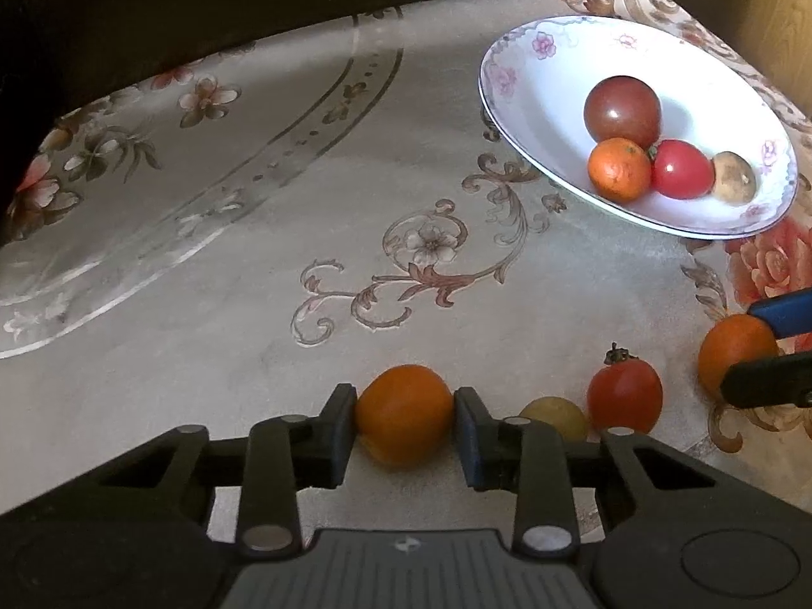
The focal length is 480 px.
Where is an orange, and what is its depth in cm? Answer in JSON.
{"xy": [404, 414], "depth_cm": 14.2}
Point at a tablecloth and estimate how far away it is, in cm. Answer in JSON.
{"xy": [249, 251], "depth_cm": 20.9}
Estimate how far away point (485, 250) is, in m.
0.21
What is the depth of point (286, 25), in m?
0.29
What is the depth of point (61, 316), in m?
0.19
